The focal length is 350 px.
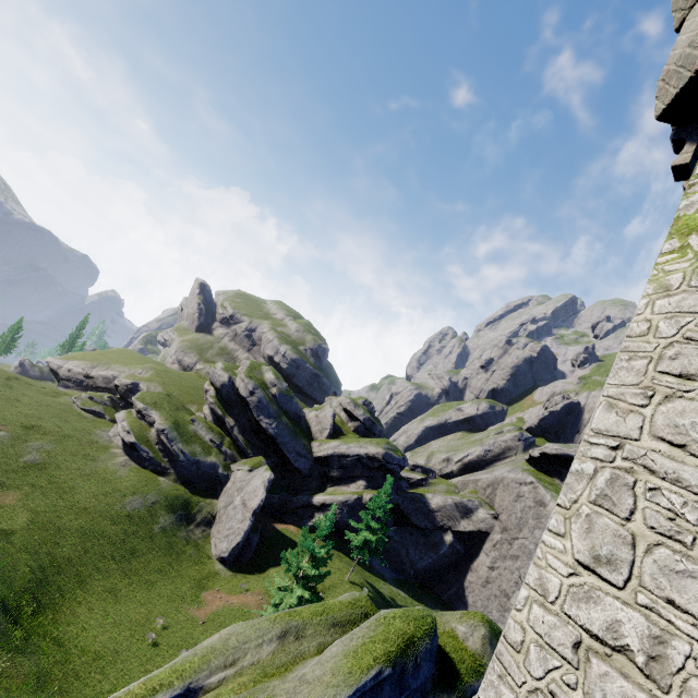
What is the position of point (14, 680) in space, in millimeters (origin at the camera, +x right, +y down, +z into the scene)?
(-15071, 14923, 15734)

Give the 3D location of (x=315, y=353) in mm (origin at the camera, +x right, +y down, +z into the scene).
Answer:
(-7131, 1052, 74812)

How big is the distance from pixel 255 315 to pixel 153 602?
59.3 meters

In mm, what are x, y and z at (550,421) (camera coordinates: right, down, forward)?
(36540, 13170, 63375)

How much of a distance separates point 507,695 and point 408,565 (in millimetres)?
46202

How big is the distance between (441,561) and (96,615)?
35813 mm

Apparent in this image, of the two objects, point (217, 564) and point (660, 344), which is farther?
point (217, 564)

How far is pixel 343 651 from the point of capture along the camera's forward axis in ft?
21.0

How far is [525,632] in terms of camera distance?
350cm

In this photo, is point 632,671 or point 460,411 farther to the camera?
point 460,411

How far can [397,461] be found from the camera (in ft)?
139

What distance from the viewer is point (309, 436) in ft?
155

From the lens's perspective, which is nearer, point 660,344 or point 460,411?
point 660,344

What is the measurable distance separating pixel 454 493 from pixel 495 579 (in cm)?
1039

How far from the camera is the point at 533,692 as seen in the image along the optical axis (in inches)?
125

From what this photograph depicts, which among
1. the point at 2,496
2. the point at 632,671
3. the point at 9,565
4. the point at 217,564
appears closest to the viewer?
the point at 632,671

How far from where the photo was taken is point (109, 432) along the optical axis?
40.4 meters

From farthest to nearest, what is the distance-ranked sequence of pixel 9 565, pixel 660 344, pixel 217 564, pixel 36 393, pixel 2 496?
pixel 36 393, pixel 217 564, pixel 2 496, pixel 9 565, pixel 660 344

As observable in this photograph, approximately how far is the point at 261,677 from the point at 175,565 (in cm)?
3004

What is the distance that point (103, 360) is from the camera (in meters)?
53.4

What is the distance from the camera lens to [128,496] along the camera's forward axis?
32375 millimetres

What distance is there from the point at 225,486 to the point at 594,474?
139ft

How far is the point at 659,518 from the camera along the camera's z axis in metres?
3.13
